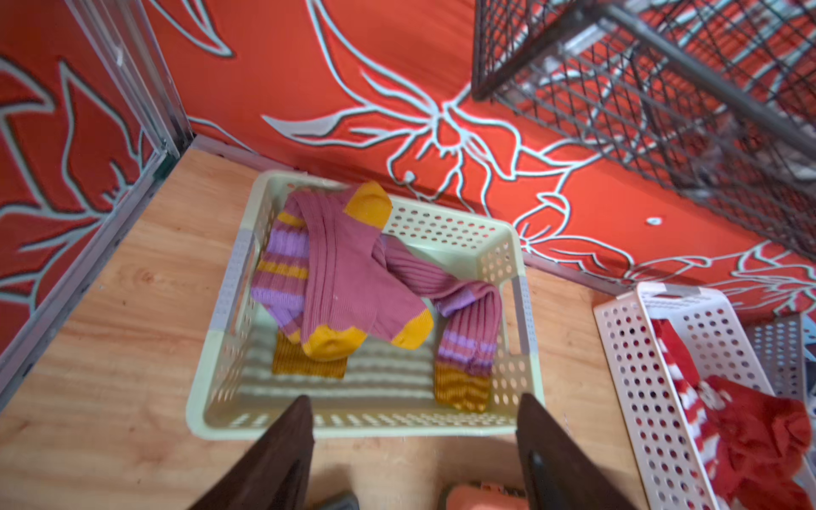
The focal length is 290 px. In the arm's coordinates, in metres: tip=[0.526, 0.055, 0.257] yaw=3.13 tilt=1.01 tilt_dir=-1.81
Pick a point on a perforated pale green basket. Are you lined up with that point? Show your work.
Perforated pale green basket: pixel (352, 427)
Spot straight below the gripper: (334, 412)
Offset right in the image ≈ 0.006 m
Offset up in the image ≈ -0.010 m
Image right, in the arm's axes = (cos(yaw), sin(yaw)) = (cos(3.13), sin(3.13)) = (-1.000, 0.012)
Image up, in the arm's axes = (-sin(yaw), cos(yaw)) = (-0.012, -1.000)
Move = offset right * image right + offset up * image up = 0.006 * (-1.000, 0.012) + (-0.010) * (-0.012, -1.000) = (-0.006, 0.010) m
New position = tip + move = (0.526, 0.055) + (-0.006, 0.010) = (0.520, 0.065) m
Distance to move = sqrt((-0.006)^2 + 0.010^2) = 0.012 m
Lined up (within 0.02 m)? 0.012 < 0.02, so yes
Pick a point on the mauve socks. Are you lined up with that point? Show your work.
Mauve socks: pixel (348, 273)
Spot straight below the gripper: (334, 412)
Offset right in the image ≈ -0.009 m (measured in the arm's xy plane; from this camera angle, the point appears right of the landing spot)
Offset up in the image ≈ 0.108 m
Image right, in the arm's axes = (cos(yaw), sin(yaw)) = (cos(3.13), sin(3.13)) = (-1.000, 0.012)
Image up, in the arm's axes = (-sin(yaw), cos(yaw)) = (-0.012, -1.000)
Move = offset right * image right + offset up * image up = -0.009 * (-1.000, 0.012) + 0.108 * (-0.012, -1.000) = (0.008, -0.108) m
New position = tip + move = (0.526, 0.055) + (0.008, -0.108) = (0.534, -0.053) m
Distance to move = sqrt(0.008^2 + (-0.108)^2) = 0.108 m
Lined up (within 0.02 m)? 0.108 >= 0.02, so no
